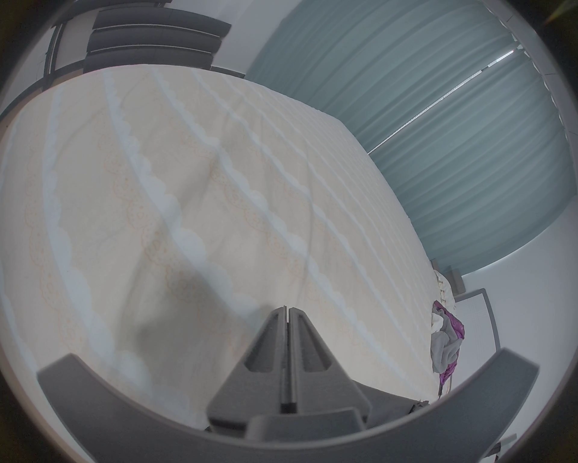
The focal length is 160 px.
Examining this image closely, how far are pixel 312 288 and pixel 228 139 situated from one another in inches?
7.58

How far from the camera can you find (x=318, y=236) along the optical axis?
7.29 inches

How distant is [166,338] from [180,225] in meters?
0.072

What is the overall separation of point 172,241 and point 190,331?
58 millimetres

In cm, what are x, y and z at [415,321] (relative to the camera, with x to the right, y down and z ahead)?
(34.5, 24.3, 31.2)

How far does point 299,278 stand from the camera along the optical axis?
14.2 cm

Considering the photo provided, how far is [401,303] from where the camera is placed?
0.279 m

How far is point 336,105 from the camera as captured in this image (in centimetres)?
108.7

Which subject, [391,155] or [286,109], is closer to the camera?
[286,109]

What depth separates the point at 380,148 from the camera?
3.542ft

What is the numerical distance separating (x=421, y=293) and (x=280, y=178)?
2.038 ft

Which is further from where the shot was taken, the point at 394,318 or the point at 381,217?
the point at 381,217

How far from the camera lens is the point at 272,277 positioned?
0.410 ft

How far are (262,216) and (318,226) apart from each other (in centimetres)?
7.8

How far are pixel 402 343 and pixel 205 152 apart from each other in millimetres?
441

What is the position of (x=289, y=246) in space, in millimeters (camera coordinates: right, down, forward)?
(1, 14, 150)

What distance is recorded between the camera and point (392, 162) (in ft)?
3.566

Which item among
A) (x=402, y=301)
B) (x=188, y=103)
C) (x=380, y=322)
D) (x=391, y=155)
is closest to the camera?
(x=188, y=103)

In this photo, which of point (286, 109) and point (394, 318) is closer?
point (394, 318)

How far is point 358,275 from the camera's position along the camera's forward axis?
20.8 cm

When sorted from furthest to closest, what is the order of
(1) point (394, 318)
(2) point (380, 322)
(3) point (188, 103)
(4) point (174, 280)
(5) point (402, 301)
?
1. (5) point (402, 301)
2. (1) point (394, 318)
3. (2) point (380, 322)
4. (3) point (188, 103)
5. (4) point (174, 280)

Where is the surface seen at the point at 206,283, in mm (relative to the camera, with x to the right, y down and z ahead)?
(-53, 34, 92)

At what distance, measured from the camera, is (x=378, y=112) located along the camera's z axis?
3.111 ft
